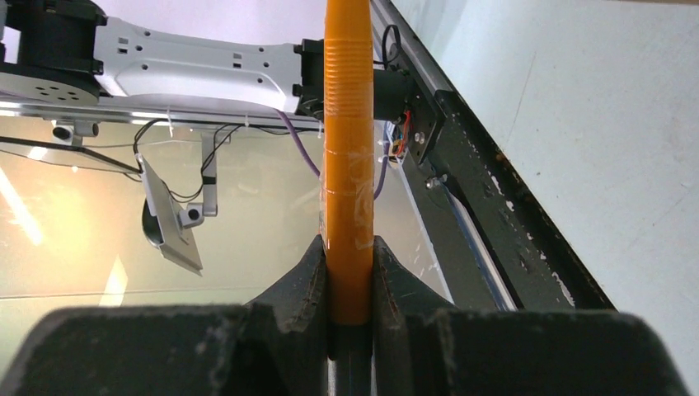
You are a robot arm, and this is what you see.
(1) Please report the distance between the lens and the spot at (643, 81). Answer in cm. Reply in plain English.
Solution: Relative to the camera, the spot at (643, 81) sits at a depth of 18.2 cm.
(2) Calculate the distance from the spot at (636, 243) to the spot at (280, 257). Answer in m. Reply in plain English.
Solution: Going straight from the spot at (636, 243) to the spot at (280, 257) covers 1.449 m.
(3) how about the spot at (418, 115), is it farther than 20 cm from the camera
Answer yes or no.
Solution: yes
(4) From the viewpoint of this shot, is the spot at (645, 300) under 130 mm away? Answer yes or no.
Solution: no
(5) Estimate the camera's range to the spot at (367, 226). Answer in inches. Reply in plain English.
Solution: Seen from the camera, the spot at (367, 226) lies at a depth of 4.0 in.
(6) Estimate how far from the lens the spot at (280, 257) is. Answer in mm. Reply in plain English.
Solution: The spot at (280, 257) has a depth from the camera of 1538 mm.
